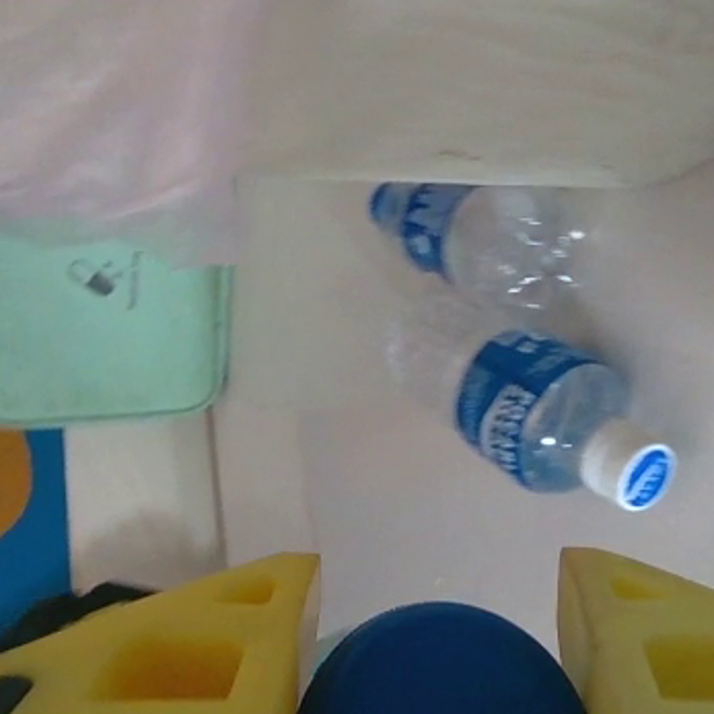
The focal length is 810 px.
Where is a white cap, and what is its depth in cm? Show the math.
Position in the image: (628, 466)
Endpoints: (589, 442), (665, 491)
Apparent size = √((665 - 589)² + (491 - 442)²) = 90 px
True size ≈ 3.6 cm
Depth = focal length · true size / apparent size = 810 · 3.6 / 90 = 32.4 cm
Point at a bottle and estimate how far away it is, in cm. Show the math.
Position in the image: (531, 402)
Endpoints: (490, 461), (575, 348)
Apparent size = √((575 - 490)² + (461 - 348)²) = 141 px
True size ≈ 6.0 cm
Depth = focal length · true size / apparent size = 810 · 6.0 / 141 = 34.5 cm
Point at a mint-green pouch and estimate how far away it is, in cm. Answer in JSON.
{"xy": [66, 332], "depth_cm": 68.4}
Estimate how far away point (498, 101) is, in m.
0.24
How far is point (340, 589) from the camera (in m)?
0.58
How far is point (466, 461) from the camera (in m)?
0.46
